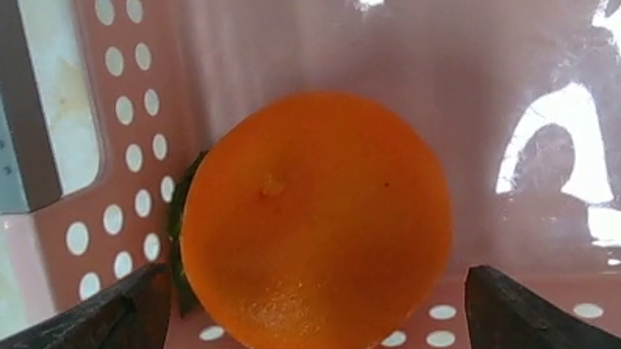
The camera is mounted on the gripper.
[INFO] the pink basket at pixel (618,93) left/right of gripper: right
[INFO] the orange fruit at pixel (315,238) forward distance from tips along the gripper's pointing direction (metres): 0.008
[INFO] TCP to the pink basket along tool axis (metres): 0.063
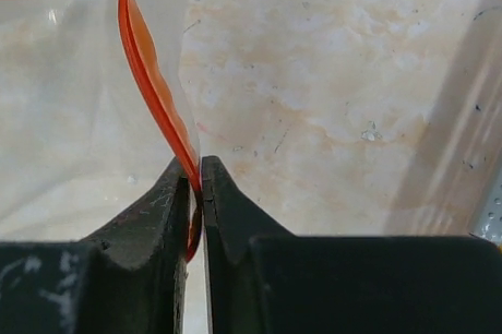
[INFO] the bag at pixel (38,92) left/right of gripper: left
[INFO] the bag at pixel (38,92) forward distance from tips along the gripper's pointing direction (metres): 0.158
